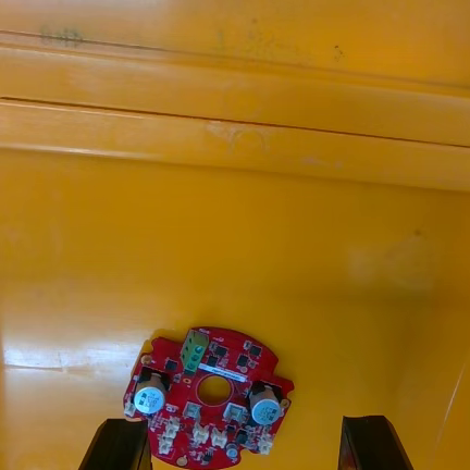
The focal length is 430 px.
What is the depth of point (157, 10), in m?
0.179
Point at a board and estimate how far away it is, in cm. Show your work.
Location: (209, 397)
Opposite edges: (134, 369), (278, 427)
Size in pixels = √((278 - 134)² + (427 - 369)²) = 155 px
Real size ≈ 9.1 cm
Distance from the camera = focal length · real size / size in pixels = 430 · 9.1 / 155 = 25.2 cm
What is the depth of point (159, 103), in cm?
13.1
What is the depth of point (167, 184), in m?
0.206
